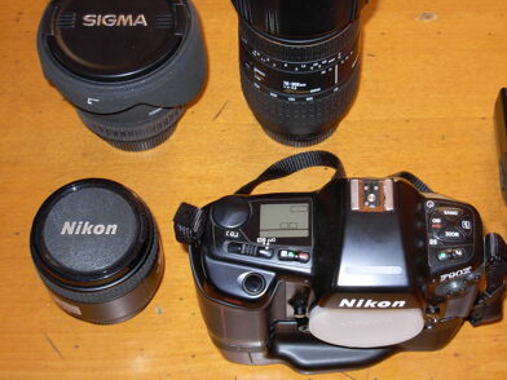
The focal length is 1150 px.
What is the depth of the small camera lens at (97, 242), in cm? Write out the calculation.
Edges: (96, 178), (96, 324)
Actual size: about 8.8 cm
Apparent size = 324 - 178 = 146 px
Distance = focal length * actual size / apparent size = 1150 * 8.8 / 146 = 69.3 cm
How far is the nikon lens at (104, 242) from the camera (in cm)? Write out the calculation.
Edges: (96, 178), (96, 324)
Actual size: about 8.8 cm
Apparent size = 324 - 178 = 146 px
Distance = focal length * actual size / apparent size = 1150 * 8.8 / 146 = 69.3 cm
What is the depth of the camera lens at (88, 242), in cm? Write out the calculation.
Edges: (97, 178), (97, 324)
Actual size: about 8.8 cm
Apparent size = 324 - 178 = 146 px
Distance = focal length * actual size / apparent size = 1150 * 8.8 / 146 = 69.3 cm
